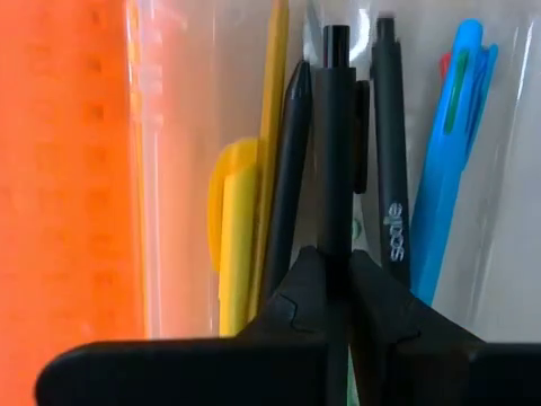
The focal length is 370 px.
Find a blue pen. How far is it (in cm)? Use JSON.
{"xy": [448, 159], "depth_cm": 12.3}
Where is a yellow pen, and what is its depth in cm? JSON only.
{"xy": [241, 214], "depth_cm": 13.1}
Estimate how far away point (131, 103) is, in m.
0.134
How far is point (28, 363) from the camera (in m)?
0.153
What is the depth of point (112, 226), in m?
0.143
